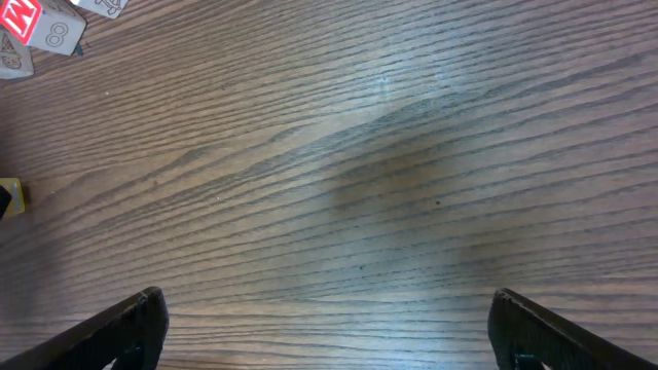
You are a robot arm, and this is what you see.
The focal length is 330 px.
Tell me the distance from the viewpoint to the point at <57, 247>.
about 285 mm

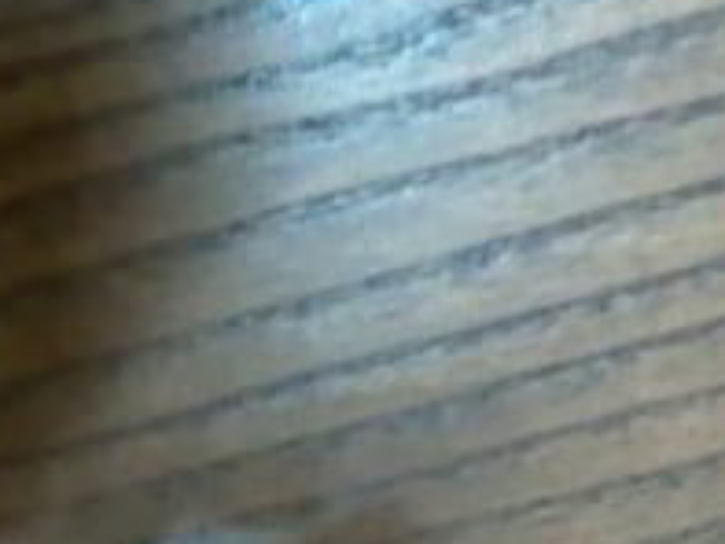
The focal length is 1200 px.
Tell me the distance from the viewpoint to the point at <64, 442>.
about 105 mm

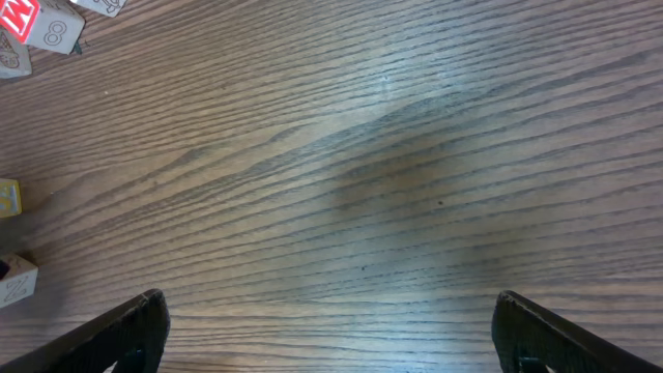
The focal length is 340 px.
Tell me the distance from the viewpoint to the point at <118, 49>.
about 238 mm

